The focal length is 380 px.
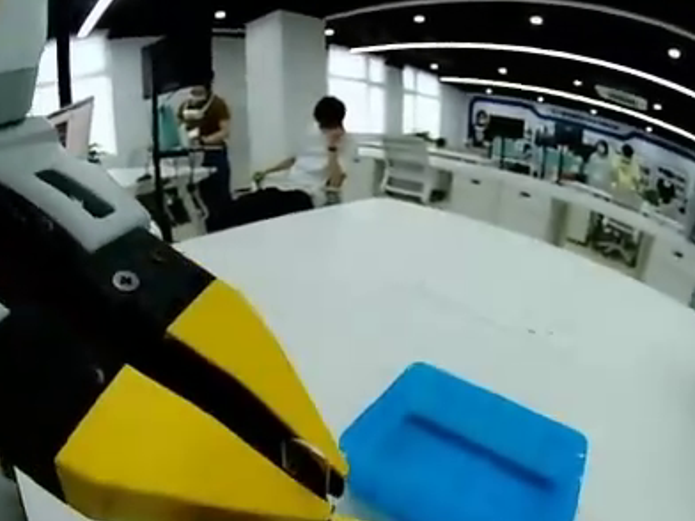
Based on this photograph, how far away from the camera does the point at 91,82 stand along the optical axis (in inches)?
121.47

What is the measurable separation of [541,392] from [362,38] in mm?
5388

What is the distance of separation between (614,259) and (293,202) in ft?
11.965

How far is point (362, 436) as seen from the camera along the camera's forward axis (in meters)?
0.250

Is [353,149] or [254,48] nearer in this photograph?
[353,149]

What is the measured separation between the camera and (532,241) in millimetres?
924

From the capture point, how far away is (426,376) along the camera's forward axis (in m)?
0.302

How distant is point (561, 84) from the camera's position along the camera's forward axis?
4.438m

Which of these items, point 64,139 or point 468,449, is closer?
point 468,449

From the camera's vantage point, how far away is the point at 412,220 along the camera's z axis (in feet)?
3.232

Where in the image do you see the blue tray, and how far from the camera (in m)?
(472,465), 0.261 m

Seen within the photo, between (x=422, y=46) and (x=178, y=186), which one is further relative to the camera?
(x=422, y=46)

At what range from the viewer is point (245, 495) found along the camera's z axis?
0.052m

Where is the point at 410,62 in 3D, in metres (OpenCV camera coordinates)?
(1.153, -3.436, 5.767)

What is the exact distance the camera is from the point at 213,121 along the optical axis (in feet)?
7.416

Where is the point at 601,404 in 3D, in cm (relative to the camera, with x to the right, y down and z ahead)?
(30.1, 14.5, 33.7)

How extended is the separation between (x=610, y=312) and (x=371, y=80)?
5.779m

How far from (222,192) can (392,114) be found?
4.297 metres
